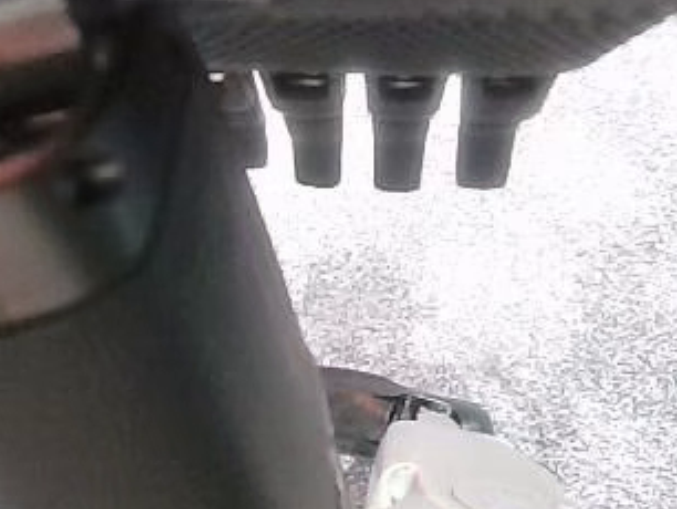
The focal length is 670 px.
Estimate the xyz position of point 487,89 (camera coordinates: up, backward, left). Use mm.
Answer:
(31, -124, -28)

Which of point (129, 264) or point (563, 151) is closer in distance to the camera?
point (129, 264)

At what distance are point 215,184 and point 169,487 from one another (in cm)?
3.0

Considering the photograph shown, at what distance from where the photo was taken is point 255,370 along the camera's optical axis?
2.70 inches

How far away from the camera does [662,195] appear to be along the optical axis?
61.2cm

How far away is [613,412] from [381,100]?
0.529 m

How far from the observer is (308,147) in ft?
0.481

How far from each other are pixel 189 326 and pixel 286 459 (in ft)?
0.078

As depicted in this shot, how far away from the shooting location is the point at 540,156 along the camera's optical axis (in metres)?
0.618

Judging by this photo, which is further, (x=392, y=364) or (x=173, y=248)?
(x=392, y=364)

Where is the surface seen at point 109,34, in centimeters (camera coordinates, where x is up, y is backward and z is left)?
(1.8, -5.5, 1.9)

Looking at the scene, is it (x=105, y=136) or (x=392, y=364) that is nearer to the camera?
(x=105, y=136)

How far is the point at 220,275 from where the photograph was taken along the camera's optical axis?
0.206 ft

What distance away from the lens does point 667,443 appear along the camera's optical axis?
0.580 meters

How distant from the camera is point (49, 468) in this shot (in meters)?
0.062

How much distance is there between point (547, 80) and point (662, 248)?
55.1 centimetres

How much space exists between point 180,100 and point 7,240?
1.8 centimetres

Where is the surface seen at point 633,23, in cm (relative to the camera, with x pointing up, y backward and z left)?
(2.8, -7.8, -3.5)

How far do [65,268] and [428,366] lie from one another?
0.558m

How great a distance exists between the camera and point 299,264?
0.607 metres

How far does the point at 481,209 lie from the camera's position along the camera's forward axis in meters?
0.611
